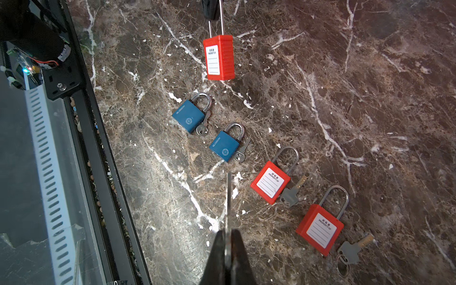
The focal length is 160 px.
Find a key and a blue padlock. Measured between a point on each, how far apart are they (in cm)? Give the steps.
Key: pixel (239, 156), depth ≈ 25.9 cm
Blue padlock: pixel (224, 145), depth ≈ 25.3 cm
Gap across the image ≈ 3.0 cm
Depth gap = 25.9 - 25.3 = 0.6 cm
Total distance = √(gap across the image² + depth gap²) = √(3.0² + 0.6²) = 3.1 cm
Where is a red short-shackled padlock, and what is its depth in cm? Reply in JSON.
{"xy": [320, 228], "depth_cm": 20.9}
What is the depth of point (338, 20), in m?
0.311
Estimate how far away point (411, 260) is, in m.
0.208
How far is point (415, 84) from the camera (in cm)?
26.7
